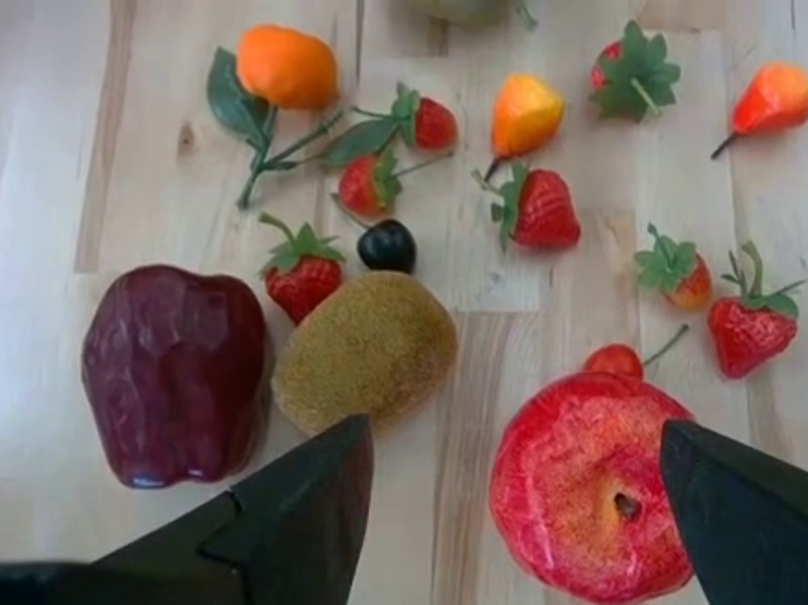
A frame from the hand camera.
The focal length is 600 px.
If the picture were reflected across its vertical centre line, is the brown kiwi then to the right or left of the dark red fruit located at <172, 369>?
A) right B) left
B) left
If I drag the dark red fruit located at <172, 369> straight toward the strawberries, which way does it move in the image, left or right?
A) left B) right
B) right
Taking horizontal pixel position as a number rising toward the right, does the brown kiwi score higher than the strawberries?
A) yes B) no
B) no
